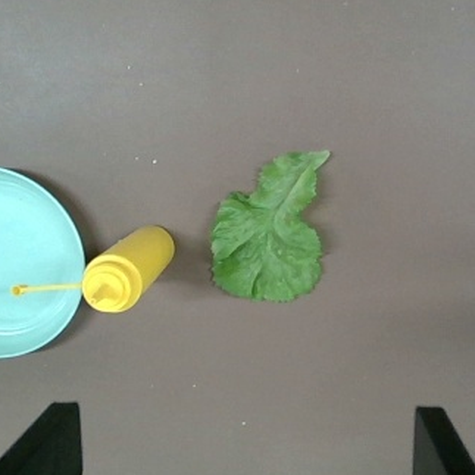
Does the yellow squeeze bottle sit on the left-hand side of the gripper in this picture?
1. No 2. Yes
2. Yes
how far ahead along the gripper direction is the yellow squeeze bottle
1. 40.1 centimeters 2. 19.0 centimeters 3. 27.6 centimeters 4. 58.2 centimeters
3. 27.6 centimeters
How far ahead along the tool axis is the leaf from the TCP?
1. 12.2 centimeters 2. 41.3 centimeters 3. 27.5 centimeters 4. 18.3 centimeters
2. 41.3 centimeters
